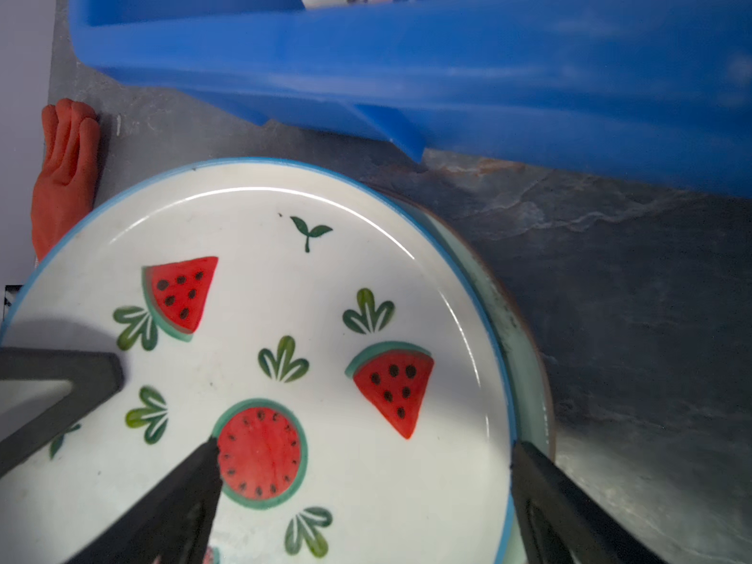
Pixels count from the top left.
Relative to my fingers, the white watermelon plate at [258, 307] is on my left.
The Euclidean distance from the gripper fingertips to the blue plastic bin at [447, 75] is 3.6 in.
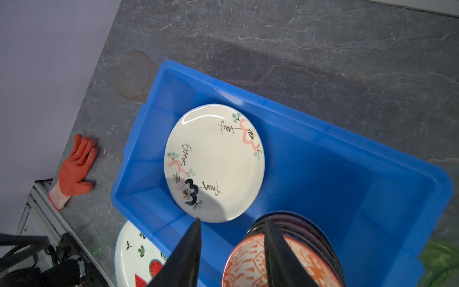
Relative to my fingers, the watermelon plate at [139, 258] is on my left.
The Euclidean distance from the gripper fingertips to the plastic bin at [323, 161] is 8.5 in.
